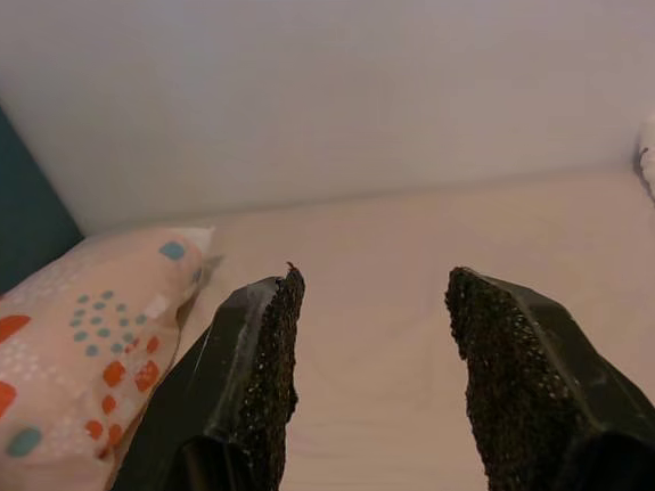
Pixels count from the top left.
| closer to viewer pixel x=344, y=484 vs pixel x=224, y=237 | pixel x=344, y=484 |
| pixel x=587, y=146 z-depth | 0.84m |
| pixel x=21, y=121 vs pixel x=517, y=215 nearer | pixel x=517, y=215 |
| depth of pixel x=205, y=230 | 0.80m |
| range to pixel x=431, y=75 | 0.82m |
